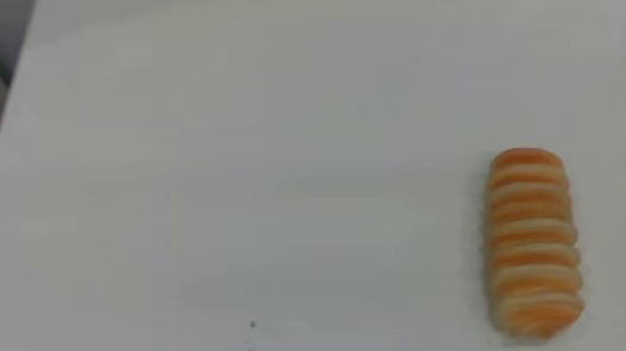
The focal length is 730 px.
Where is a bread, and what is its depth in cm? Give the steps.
Position in the image: (534, 245)
Endpoints: (526, 149), (535, 341)
Size in pixels = √((535 - 526)² + (341 - 149)²) = 192 px
Actual size ≈ 14.4 cm
Distance = focal length × actual size / size in pixels = 730 × 14.4 / 192 = 54.8 cm
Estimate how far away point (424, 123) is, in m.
0.596
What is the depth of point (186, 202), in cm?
55.9
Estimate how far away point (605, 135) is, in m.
0.592
